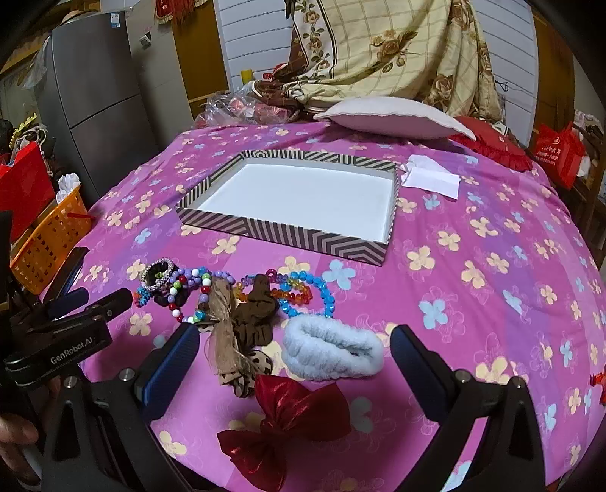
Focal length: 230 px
Prompt: How far off is the surface at (271,305) from whoever took this picture?
Response: around 20.0 cm

Prompt: How far off is the shiny red metallic bow at (288,420) from the surface at (261,165)?
Response: around 47.8 cm

Prompt: How far does the surface at (422,260) lie from the point of view of this shot?
Response: around 25.7 cm

Prompt: What depth would a depth sensor at the camera report for the pink flowered bedspread at (474,235)?
Response: around 27.7 cm

